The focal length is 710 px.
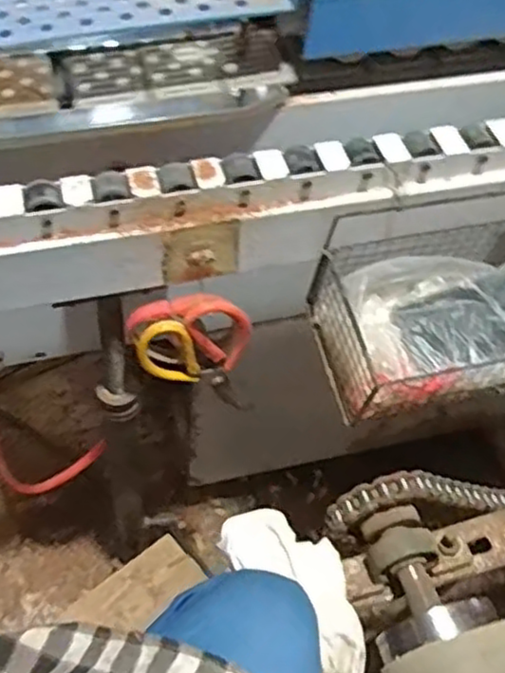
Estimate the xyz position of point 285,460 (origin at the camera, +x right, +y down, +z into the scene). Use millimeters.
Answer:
(56, 217, 1234)

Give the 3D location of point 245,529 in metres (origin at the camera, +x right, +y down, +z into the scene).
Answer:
(-0.008, 0.196, 0.711)

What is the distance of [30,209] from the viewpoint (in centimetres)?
51.0

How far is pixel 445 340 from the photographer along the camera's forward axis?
0.65m

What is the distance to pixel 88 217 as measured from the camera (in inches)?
20.62

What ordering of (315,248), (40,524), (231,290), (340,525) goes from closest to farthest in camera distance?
(315,248) < (340,525) < (231,290) < (40,524)

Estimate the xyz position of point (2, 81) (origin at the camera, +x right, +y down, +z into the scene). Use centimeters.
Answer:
(-20.6, -21.0, 58.1)

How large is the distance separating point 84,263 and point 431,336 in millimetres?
311

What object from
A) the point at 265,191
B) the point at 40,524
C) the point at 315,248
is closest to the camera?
the point at 265,191

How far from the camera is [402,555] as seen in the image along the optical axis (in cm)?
64.4

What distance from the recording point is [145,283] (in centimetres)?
58.9

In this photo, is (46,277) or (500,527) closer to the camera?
(46,277)

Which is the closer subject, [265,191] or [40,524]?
[265,191]

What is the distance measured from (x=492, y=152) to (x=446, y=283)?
13.3cm

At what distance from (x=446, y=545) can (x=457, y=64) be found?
1.445 ft

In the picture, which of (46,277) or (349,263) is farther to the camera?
(349,263)

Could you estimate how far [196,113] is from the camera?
1.957 feet

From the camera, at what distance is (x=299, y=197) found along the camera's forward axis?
566mm

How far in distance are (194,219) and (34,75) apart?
196 mm

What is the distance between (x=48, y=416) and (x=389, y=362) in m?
0.99

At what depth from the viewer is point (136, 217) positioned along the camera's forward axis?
534 mm

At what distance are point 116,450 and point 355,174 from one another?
87.4cm

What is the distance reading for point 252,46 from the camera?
24.85 inches
